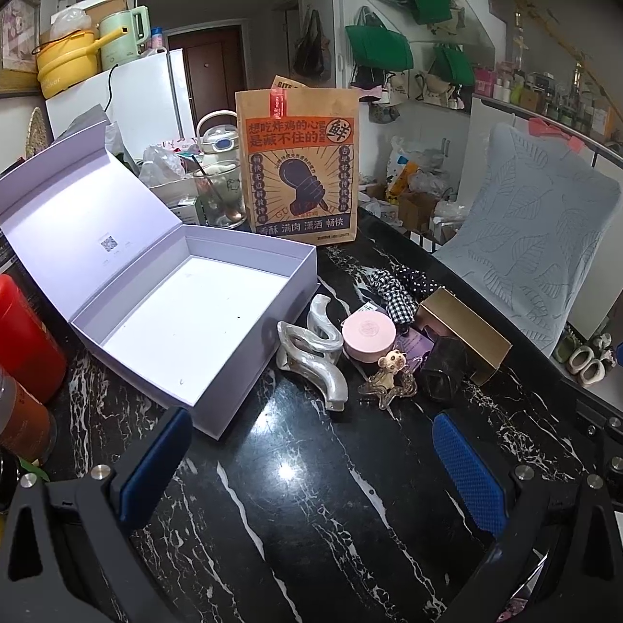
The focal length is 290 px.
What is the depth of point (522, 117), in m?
0.91
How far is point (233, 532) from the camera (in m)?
0.18
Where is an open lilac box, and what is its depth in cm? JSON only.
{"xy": [196, 312], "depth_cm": 34.2}
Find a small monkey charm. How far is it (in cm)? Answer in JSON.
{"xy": [390, 372], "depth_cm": 23.5}
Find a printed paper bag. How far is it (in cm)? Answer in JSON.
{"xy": [299, 168], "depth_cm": 34.0}
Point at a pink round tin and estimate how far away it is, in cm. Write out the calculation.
Location: (367, 336)
Edges: (346, 354), (388, 316)
Span in pixels = √((388 - 346)² + (354 - 316)²) = 57 px
Actual span ≈ 5.4 cm
Depth = focal length · actual span / span in pixels = 290 · 5.4 / 57 = 27.5 cm
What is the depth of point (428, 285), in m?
0.33
